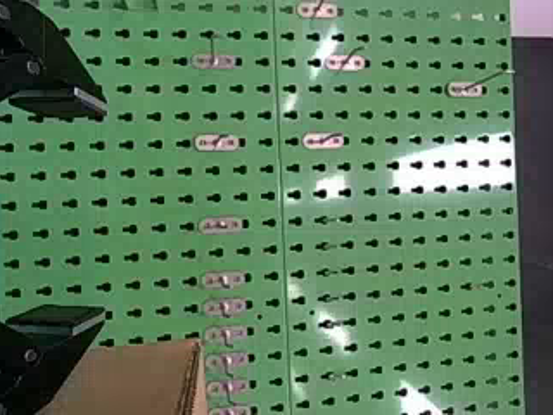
Is the separation between the spot at (x=208, y=391) and the camera under 200 cm?
(A) No
(B) Yes

B

Measure how far the spot at (x=346, y=230) and the spot at (x=208, y=391) are from each other.
(A) 46.7 cm
(B) 9.9 cm
(C) 21.5 cm

A

Find the distance between the spot at (x=52, y=215) and the camera.
(A) 114.6 cm
(B) 74.6 cm
(C) 176.2 cm
(D) 48.5 cm

B

Estimate the distance from the camera to the spot at (x=363, y=211).
(A) 85.4 cm
(B) 45.2 cm

A

Distance, the spot at (x=230, y=182) to the spot at (x=197, y=44)?
(A) 17.5 cm
(B) 30.2 cm

B

